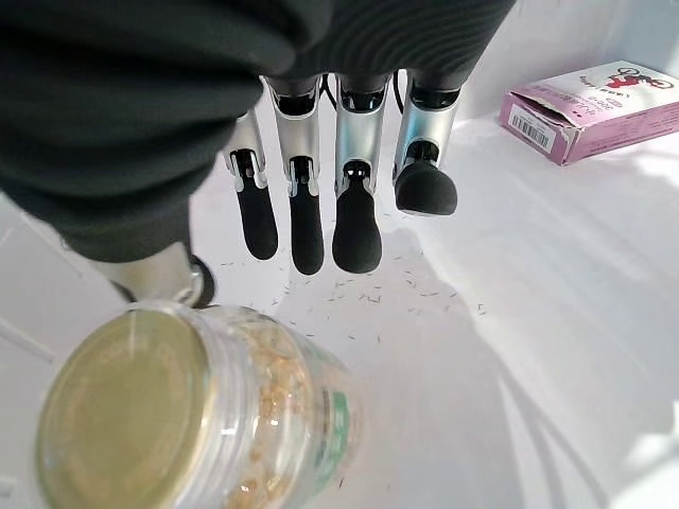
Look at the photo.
Quick one: depth of the point at column 463, row 179?
(A) 75.6 cm
(B) 11.7 cm
(C) 21.7 cm
(D) 40.5 cm
-> (C) 21.7 cm
